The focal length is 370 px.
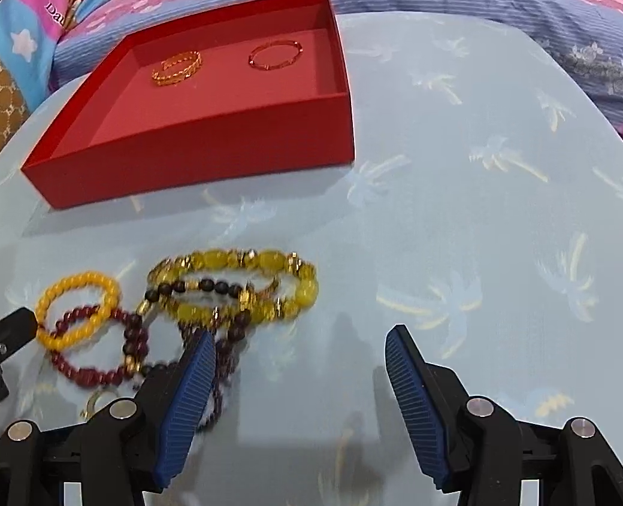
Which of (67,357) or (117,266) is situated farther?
(117,266)

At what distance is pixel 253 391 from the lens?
0.516 feet

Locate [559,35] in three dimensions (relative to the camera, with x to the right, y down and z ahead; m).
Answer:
(0.343, -0.294, 0.359)

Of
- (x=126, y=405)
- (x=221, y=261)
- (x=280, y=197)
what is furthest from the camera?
(x=280, y=197)

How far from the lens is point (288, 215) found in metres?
0.21

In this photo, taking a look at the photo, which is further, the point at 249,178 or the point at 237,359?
the point at 249,178

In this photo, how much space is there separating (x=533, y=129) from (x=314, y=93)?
0.566 ft

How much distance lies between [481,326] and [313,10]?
1.167ft

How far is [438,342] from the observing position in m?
0.16

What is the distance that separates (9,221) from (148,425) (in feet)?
1.02

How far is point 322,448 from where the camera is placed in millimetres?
139

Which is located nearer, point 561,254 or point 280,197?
point 561,254

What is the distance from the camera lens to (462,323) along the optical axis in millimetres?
161

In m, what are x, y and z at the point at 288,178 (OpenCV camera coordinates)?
(-0.014, -0.046, 0.227)

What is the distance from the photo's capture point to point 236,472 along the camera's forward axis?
0.449 ft

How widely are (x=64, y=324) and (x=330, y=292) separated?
0.523ft

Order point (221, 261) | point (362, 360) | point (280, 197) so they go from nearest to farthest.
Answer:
point (362, 360) < point (221, 261) < point (280, 197)

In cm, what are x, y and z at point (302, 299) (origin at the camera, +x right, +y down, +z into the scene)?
(-0.4, 2.2, 17.5)

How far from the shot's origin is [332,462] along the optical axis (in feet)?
0.44

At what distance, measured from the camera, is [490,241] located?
18.2cm

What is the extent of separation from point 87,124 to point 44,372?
233mm

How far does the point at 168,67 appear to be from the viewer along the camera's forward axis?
0.36m

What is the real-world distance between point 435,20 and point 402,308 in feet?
1.18
